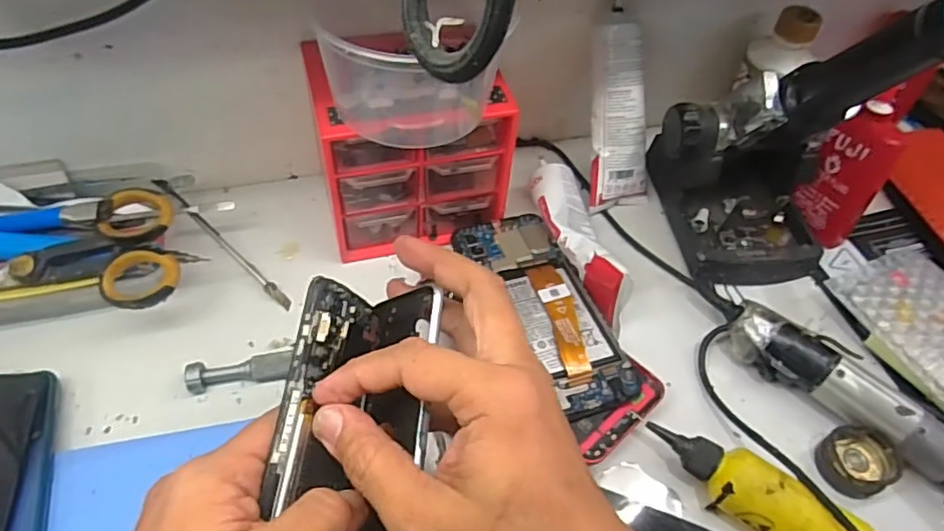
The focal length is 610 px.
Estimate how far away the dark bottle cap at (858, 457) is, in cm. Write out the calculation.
Opposite edges: (833, 430), (880, 492)
Physical span ≈ 4.7 cm
Span in the image = √((880 - 833)² + (492 - 430)²) = 78 px
Distance = focal length · physical span / span in the image = 610 · 4.7 / 78 = 36.8 cm
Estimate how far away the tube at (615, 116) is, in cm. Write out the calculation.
Opposite edges: (618, 0), (617, 200)
Physical span ≈ 15.5 cm
Span in the image = √((618 - 617)² + (200 - 0)²) = 200 px
Distance = focal length · physical span / span in the image = 610 · 15.5 / 200 = 47.3 cm
